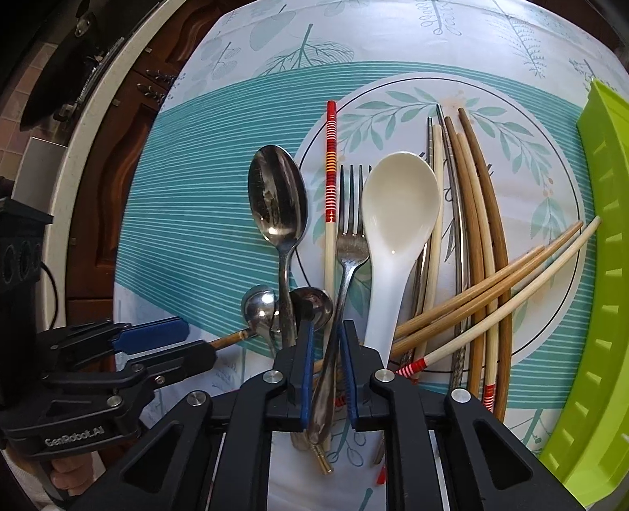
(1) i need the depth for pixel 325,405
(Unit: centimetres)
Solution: About 11.7 centimetres
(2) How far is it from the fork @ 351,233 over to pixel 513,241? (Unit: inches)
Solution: About 3.7 inches
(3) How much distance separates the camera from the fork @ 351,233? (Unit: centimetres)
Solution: About 13.7 centimetres
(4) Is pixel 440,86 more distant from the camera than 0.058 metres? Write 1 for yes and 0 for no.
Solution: 1
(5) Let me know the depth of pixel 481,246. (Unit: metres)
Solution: About 0.111 metres
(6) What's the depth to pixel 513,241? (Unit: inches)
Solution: About 4.2 inches
